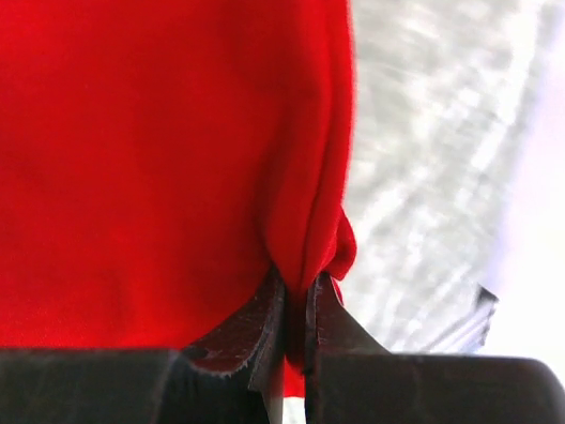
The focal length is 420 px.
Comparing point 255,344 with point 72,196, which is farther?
point 72,196

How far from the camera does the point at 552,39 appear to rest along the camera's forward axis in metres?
0.249

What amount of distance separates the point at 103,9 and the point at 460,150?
20.3 centimetres

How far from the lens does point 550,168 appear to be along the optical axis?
31.3 centimetres

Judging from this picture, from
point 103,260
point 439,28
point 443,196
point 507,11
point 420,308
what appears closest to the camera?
point 103,260

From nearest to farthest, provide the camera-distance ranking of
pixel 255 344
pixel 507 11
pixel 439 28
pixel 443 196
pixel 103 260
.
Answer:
pixel 255 344, pixel 103 260, pixel 439 28, pixel 507 11, pixel 443 196

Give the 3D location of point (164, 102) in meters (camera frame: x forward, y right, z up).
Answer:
(0.134, -0.037, 0.034)

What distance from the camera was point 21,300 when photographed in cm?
13.8

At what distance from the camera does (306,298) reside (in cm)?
11.1

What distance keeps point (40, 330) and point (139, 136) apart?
0.239 ft

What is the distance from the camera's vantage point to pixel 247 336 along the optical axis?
8.4 cm

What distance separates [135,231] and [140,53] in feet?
0.191

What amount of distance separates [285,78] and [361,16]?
0.052 metres

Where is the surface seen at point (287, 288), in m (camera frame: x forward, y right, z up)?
(0.122, 0.002, -0.022)

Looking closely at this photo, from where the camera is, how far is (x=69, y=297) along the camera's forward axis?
0.480 feet

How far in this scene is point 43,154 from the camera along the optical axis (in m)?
0.124

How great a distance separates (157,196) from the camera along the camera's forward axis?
0.146 metres

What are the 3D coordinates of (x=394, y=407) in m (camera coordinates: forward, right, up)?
(0.030, 0.008, -0.014)

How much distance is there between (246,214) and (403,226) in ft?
0.430

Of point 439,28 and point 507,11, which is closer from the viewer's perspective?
point 439,28

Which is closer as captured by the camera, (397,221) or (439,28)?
(439,28)

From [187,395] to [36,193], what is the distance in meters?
0.110

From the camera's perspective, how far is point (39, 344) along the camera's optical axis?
14.6 centimetres
